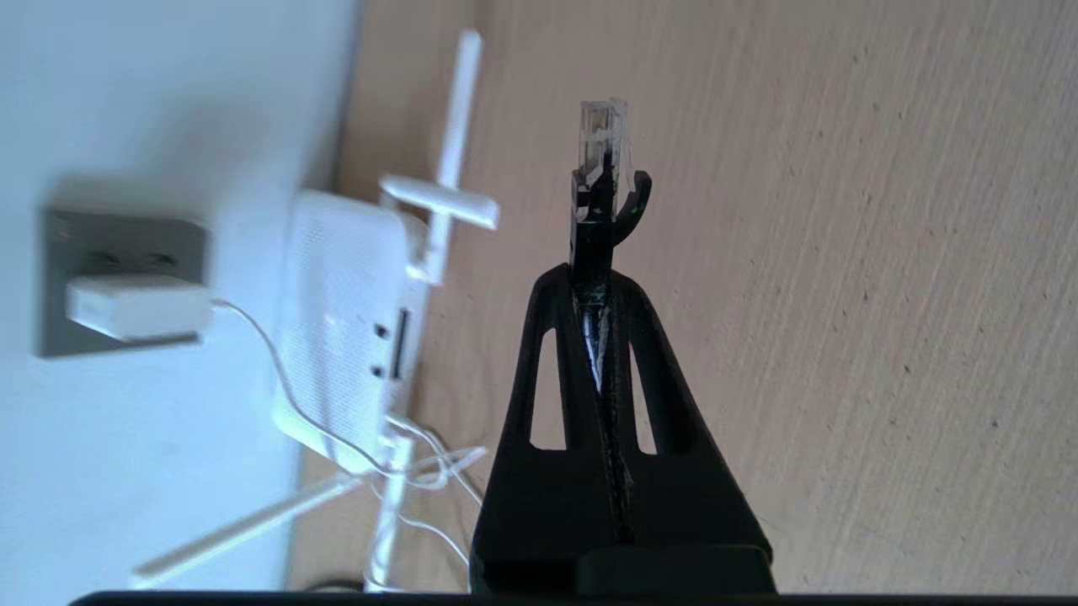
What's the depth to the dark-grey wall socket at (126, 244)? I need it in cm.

32.3 cm.

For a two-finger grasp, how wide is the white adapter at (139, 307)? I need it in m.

0.039 m.

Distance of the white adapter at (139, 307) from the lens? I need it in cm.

30.6 cm.

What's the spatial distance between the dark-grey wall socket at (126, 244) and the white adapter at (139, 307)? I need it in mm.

46 mm.

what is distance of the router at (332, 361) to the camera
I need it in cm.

40.6 cm.

